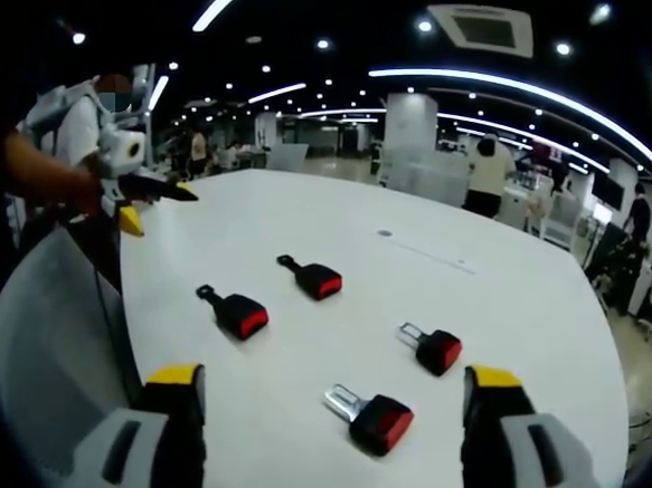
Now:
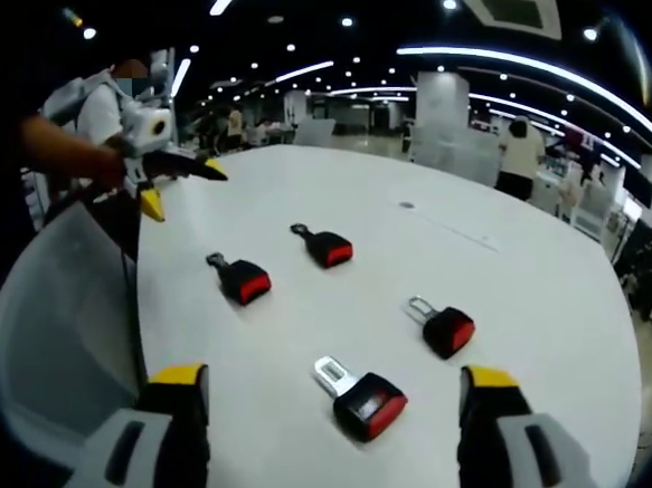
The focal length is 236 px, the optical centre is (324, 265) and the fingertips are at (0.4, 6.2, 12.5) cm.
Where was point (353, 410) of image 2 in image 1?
[369, 429]
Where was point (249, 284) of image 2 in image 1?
[249, 319]
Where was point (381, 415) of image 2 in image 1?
[395, 431]
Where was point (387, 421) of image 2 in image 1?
[399, 435]
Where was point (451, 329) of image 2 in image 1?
[442, 350]
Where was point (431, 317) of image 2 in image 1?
[422, 341]
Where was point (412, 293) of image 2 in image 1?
[402, 320]
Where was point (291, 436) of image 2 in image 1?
[312, 459]
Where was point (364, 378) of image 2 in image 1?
[373, 400]
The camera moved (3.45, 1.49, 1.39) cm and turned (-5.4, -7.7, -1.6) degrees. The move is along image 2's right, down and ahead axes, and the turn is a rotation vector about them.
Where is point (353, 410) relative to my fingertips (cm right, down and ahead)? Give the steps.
Match in image 1: (369, 429)
Lens distortion: too large to triangulate
Depth: about 15.2 cm
Right of the camera: about 2.1 cm
Down from the camera: about 10.8 cm
Offset = (right, down, depth) - fingertips = (2.1, 10.8, 15.2) - (0.4, 6.2, 12.5) = (1.7, 4.6, 2.7) cm
If I closed now, would that point be between the fingertips? no
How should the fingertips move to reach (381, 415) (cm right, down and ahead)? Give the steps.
Match in image 1: (395, 431)
Lens distortion: too large to triangulate
Depth: about 14.7 cm
Right of the camera: about 4.3 cm
Down from the camera: about 11.2 cm
Offset = (right, down, depth) - fingertips = (4.3, 11.2, 14.7) - (0.4, 6.2, 12.5) = (3.9, 5.0, 2.2) cm
If I closed now, would that point be between the fingertips? no
